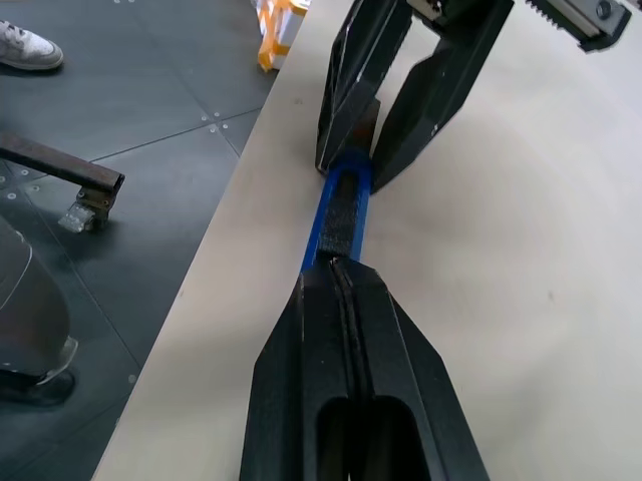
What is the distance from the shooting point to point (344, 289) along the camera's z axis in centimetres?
7.4

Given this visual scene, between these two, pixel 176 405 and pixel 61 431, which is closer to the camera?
pixel 176 405

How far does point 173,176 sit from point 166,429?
83.6cm

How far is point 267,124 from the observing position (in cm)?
13.3

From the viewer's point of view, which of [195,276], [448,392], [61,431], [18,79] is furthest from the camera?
[18,79]

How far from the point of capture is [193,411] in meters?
0.083

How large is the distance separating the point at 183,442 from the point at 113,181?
721 mm

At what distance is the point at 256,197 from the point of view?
11.9 cm

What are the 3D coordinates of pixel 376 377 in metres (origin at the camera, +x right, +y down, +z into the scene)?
(0.009, 0.020, 0.057)

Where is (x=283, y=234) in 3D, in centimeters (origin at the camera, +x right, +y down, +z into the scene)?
(-0.9, -0.1, 11.8)

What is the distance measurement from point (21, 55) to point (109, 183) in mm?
378

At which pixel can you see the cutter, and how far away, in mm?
(340, 215), 109 mm

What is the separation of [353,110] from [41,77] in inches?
39.00

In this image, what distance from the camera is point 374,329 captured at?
65 millimetres

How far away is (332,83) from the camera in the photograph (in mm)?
115

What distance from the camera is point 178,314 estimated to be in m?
0.093

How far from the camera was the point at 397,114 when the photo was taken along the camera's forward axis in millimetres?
124

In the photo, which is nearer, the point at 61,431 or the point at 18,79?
the point at 61,431
